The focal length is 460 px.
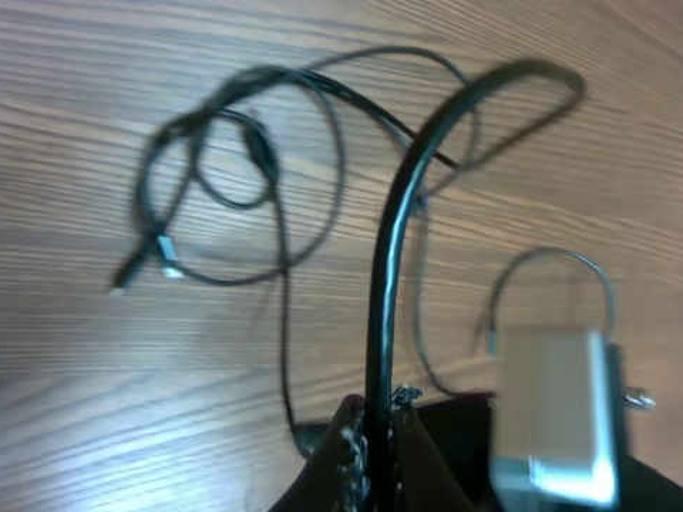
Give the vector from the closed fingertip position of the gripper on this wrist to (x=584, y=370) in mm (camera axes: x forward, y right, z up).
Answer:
(4, 47, 8)

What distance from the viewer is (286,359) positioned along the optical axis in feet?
1.21

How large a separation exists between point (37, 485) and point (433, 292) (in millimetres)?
317

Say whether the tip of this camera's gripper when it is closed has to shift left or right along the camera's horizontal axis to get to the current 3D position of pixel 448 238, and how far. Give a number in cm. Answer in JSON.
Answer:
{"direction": "right", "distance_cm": 9.0}

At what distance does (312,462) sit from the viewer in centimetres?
6.6

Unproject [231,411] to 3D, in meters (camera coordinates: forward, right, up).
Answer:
(0.356, -0.082, -0.117)

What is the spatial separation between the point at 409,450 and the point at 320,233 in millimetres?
299

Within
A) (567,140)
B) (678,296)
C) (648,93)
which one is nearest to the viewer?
(567,140)

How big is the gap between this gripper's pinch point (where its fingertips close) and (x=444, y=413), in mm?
82

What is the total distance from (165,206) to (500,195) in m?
0.29

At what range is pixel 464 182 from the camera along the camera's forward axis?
0.41 meters

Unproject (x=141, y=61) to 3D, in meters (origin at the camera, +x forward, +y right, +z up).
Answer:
(0.296, -0.122, 0.120)

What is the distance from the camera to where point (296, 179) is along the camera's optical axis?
349 mm

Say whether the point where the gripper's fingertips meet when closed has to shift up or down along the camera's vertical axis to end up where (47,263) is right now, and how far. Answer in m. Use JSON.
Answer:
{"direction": "up", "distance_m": 0.029}

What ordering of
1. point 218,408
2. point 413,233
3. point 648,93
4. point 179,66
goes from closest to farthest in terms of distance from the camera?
point 179,66 < point 218,408 < point 413,233 < point 648,93

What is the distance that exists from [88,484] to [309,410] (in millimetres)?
157

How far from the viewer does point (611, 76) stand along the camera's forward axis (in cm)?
47.2

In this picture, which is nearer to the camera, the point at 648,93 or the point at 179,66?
the point at 179,66

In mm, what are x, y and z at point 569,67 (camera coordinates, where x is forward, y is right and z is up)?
(446, 231, 191)

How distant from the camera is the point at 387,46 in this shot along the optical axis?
14.23 inches

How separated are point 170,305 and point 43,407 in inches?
3.75

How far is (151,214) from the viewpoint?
0.31 m

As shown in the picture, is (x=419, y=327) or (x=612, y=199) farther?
(x=612, y=199)

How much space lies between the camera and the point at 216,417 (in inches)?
13.84

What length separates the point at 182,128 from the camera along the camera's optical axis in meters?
0.31

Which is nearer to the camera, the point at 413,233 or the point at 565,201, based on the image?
the point at 413,233

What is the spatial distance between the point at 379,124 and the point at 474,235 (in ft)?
0.46
